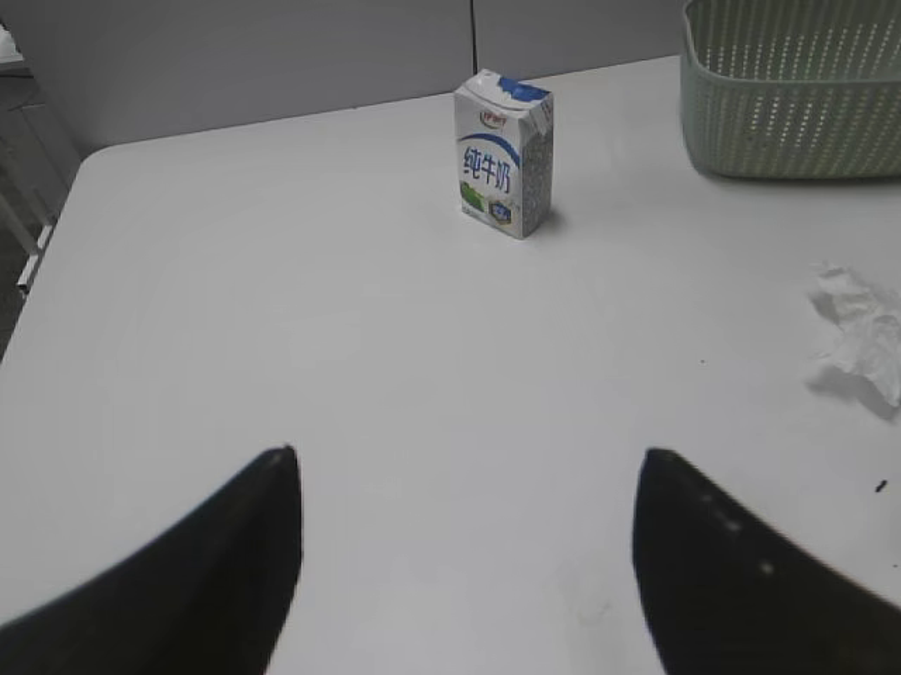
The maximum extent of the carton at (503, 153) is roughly 4.2 in.
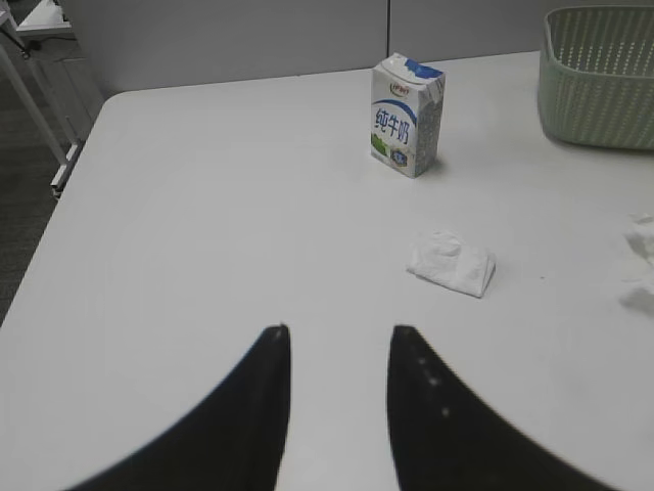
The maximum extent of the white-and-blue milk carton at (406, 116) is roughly 4.3 in.
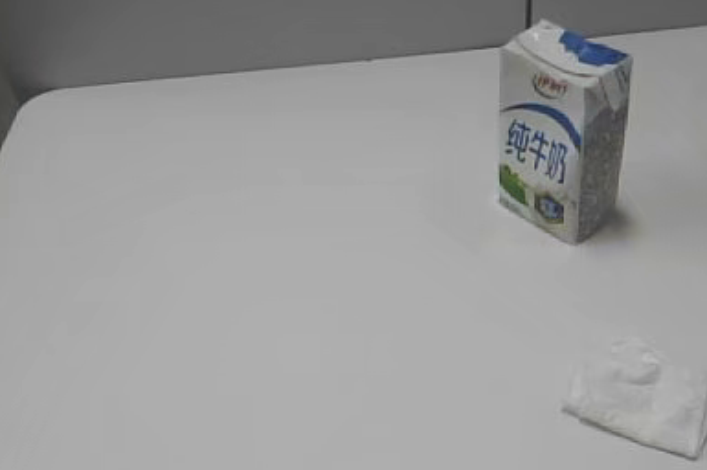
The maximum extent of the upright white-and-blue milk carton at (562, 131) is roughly 4.3 in.
